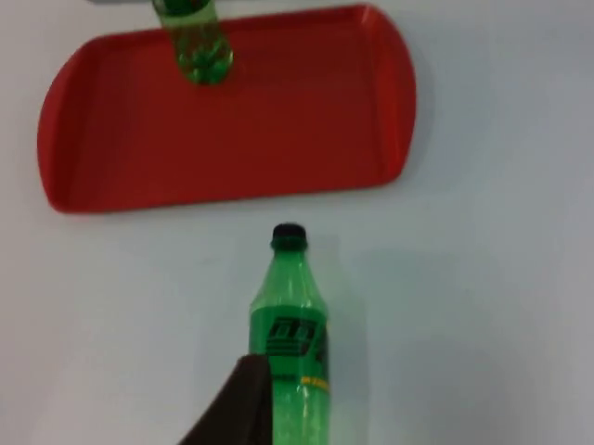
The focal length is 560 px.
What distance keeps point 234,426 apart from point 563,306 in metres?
0.420

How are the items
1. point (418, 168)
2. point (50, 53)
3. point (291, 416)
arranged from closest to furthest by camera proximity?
point (291, 416) < point (418, 168) < point (50, 53)

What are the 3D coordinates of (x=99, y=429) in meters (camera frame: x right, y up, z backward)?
(-0.153, -0.149, -0.445)

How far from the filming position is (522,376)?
0.421 m

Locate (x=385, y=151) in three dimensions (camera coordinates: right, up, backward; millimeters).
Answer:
(86, 84, -542)

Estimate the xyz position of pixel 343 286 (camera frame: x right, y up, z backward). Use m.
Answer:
(0.041, -0.040, -0.478)

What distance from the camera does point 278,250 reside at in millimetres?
462

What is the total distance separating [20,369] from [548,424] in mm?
416

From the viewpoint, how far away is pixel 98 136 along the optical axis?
0.604 meters

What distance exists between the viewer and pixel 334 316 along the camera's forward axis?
465 millimetres

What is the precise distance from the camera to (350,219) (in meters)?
0.512

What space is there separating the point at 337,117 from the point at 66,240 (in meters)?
0.291

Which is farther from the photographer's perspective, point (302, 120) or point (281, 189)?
point (302, 120)

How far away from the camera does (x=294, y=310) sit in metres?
0.408

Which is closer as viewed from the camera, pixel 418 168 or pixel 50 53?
pixel 418 168

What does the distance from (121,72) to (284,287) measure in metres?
0.374

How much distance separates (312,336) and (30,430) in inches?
9.51

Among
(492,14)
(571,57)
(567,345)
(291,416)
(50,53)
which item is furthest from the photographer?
(50,53)

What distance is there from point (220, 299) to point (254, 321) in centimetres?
8.1

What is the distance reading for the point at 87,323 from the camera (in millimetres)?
494

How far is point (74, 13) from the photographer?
730 mm

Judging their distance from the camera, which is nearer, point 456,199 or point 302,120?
point 456,199

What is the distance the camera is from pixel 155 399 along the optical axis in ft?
1.479
